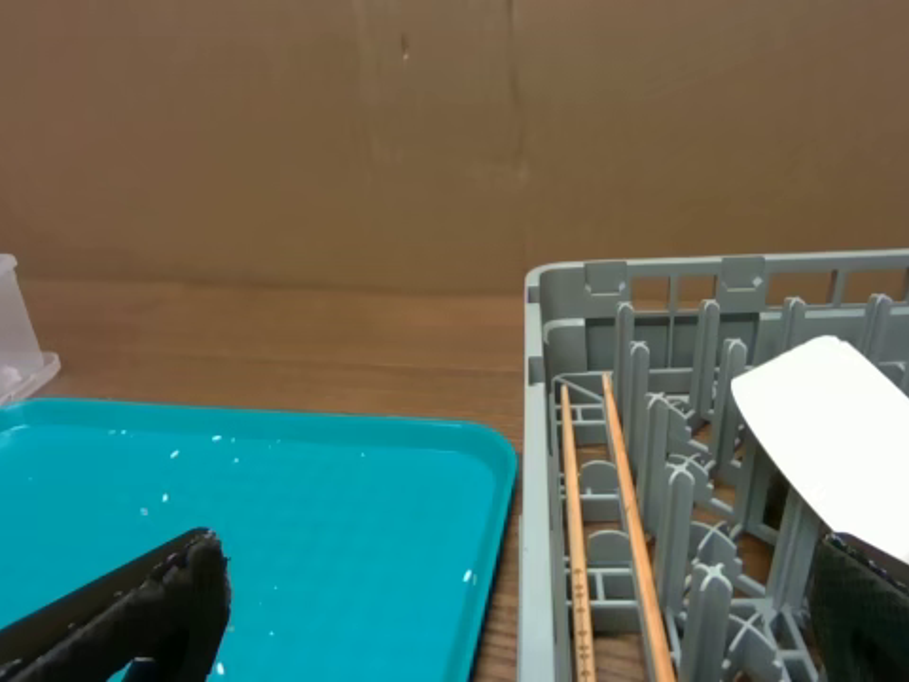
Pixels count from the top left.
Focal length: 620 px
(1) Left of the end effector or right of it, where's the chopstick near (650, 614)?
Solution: Right.
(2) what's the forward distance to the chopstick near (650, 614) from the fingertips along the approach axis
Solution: Approximately 10.7 centimeters.
